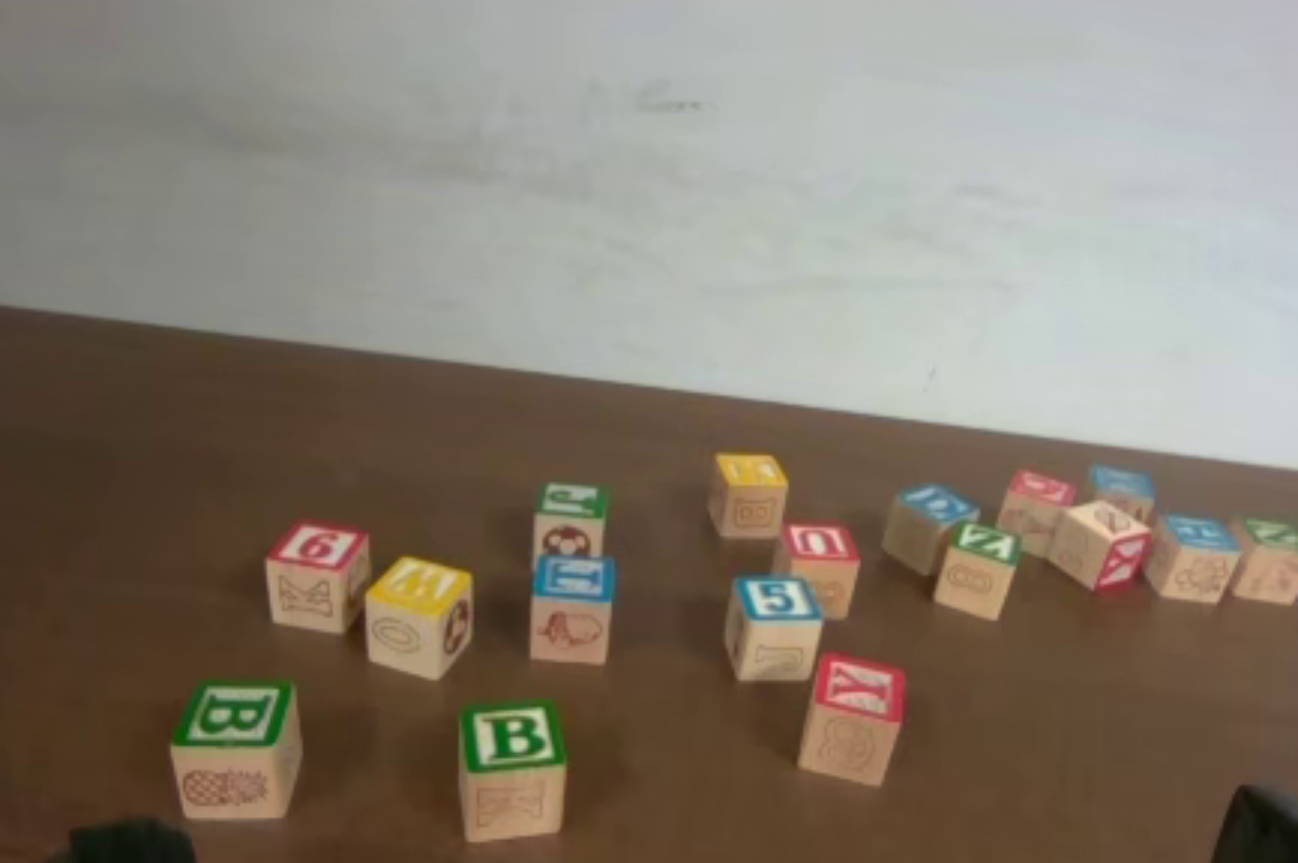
Question: To end up at the block at pixel (235,741), should the blue-lettered cube at pixel (574,582) be nudged left or right?
Answer: left

Question: In the image, is the blue-lettered cube at pixel (574,582) down or up with respect to the block at pixel (235,741)?
Answer: up

Question: Does the blue-lettered cube at pixel (574,582) measure over 1 cm across? True or false?
Answer: true

